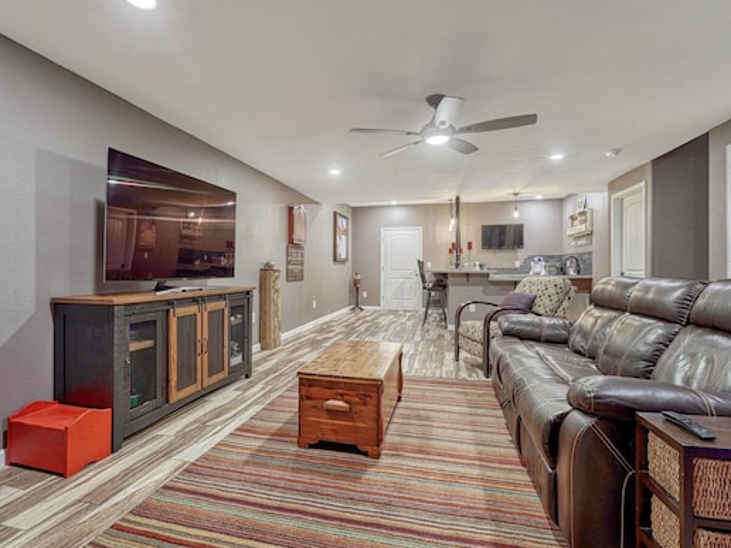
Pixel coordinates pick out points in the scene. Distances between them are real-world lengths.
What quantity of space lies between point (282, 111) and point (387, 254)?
637 cm

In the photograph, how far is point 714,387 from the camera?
1599 millimetres

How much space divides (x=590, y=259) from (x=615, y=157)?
2881mm

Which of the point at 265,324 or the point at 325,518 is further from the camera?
the point at 265,324

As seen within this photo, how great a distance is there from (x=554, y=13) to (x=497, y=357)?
2.18 m

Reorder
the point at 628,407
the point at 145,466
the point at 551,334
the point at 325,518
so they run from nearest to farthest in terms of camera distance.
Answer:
the point at 628,407
the point at 325,518
the point at 145,466
the point at 551,334

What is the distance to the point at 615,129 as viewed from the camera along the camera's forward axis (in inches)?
144

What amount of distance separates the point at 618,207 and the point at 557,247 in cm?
265

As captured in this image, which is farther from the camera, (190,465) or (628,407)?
(190,465)

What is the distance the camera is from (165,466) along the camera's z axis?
204cm

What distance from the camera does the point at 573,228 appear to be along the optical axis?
745 cm

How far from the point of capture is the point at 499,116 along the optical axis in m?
3.24

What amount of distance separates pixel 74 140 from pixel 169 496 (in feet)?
7.25

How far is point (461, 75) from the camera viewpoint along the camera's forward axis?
2.51m

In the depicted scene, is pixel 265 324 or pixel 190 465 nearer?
pixel 190 465

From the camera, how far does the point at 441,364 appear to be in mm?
4355

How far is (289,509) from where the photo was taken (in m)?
1.72

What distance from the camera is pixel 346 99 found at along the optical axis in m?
2.83

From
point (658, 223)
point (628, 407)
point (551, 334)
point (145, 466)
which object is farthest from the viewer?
point (658, 223)

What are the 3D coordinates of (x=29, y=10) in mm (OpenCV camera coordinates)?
(-1638, -1282, 1719)

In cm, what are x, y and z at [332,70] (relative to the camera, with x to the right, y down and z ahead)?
(-22, -130, 239)

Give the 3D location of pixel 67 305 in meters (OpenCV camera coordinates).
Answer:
(-1.80, 0.19, 2.19)

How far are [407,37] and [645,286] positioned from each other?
201 cm
